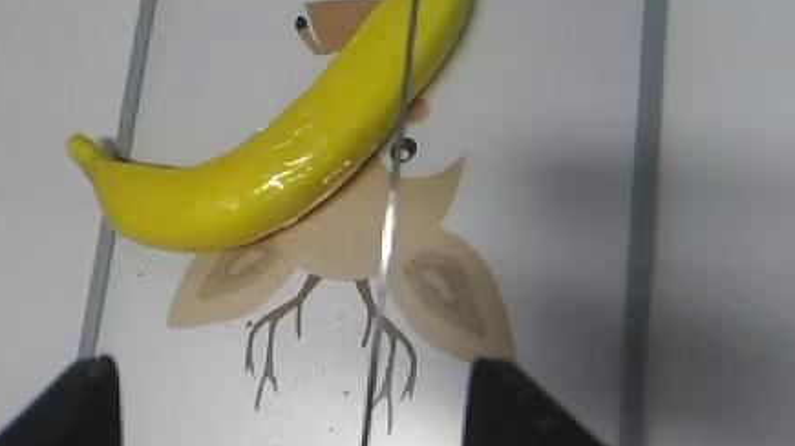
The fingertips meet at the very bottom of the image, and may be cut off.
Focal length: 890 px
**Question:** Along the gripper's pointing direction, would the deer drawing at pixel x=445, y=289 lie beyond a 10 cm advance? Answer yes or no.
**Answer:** yes

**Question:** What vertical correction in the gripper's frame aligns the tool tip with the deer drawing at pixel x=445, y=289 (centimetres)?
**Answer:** 8.4 cm down

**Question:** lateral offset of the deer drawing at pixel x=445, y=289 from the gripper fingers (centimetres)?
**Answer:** 6.2 cm right

